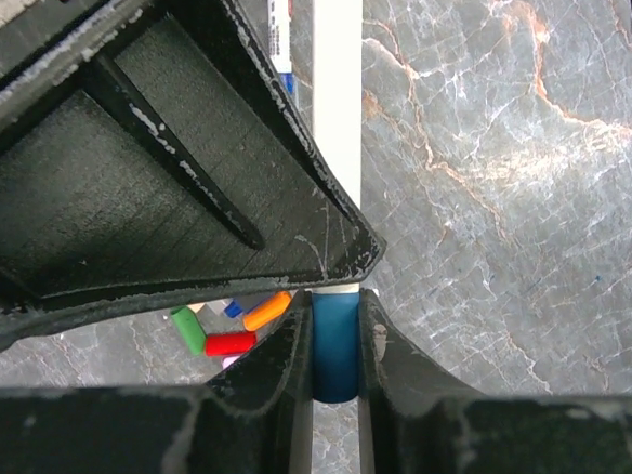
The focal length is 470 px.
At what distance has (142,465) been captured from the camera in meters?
0.032

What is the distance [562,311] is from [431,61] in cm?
16.2

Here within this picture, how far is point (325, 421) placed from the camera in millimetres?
307

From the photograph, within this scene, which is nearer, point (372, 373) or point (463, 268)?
point (372, 373)

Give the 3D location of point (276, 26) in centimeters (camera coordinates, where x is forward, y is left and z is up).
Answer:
(22.9, 1.9, 10.2)

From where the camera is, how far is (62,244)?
8.3 centimetres

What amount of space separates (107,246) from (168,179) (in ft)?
0.054

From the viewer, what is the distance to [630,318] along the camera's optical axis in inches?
10.37

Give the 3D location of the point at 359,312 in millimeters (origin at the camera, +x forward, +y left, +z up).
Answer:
(120, -11, -19)

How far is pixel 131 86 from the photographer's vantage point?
7.6 cm

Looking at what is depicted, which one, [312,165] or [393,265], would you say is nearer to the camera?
[312,165]

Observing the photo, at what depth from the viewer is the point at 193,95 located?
0.091 metres

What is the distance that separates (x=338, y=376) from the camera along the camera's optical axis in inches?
4.93

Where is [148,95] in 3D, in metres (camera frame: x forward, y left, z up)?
(0.087, 0.030, 0.026)

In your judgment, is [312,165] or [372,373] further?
[312,165]

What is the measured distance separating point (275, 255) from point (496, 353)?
0.723 feet

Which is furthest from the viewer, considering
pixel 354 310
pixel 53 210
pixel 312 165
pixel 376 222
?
pixel 376 222

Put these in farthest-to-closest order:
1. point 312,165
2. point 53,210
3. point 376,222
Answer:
point 376,222, point 312,165, point 53,210

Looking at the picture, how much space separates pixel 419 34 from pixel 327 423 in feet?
0.792

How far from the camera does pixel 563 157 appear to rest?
0.241 metres

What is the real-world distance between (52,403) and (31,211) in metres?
0.055

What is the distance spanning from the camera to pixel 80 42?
0.225 feet

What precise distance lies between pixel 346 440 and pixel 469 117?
219mm
